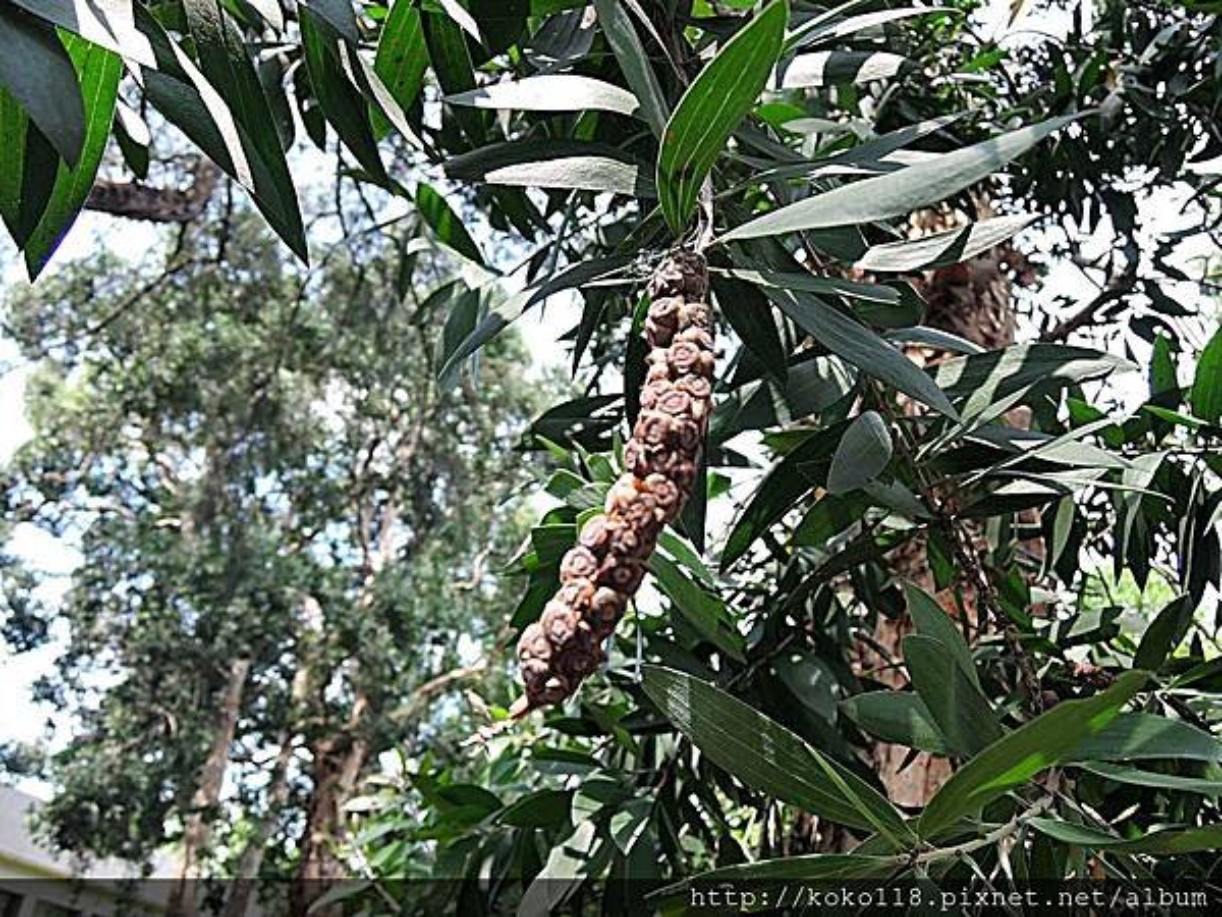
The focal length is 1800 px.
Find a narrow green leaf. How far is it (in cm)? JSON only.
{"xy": [901, 186], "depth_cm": 47.5}
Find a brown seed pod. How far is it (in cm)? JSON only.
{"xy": [632, 496], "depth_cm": 42.2}
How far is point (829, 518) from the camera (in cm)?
65.0
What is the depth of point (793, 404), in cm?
63.3
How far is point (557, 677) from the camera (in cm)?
40.4
